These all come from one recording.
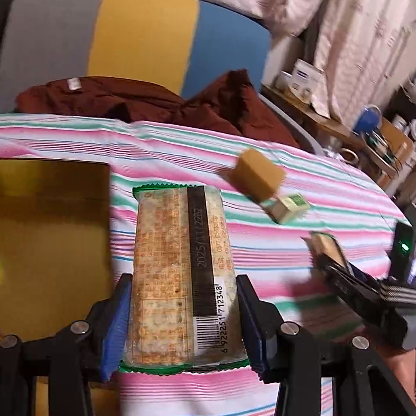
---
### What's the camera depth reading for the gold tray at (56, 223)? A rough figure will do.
Approx. 24cm

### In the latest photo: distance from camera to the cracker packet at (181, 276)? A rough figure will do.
Approx. 11cm

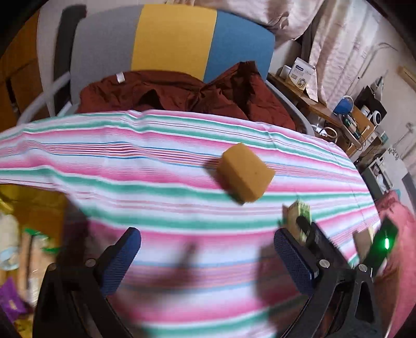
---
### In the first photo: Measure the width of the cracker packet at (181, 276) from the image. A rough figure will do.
Approx. 5cm

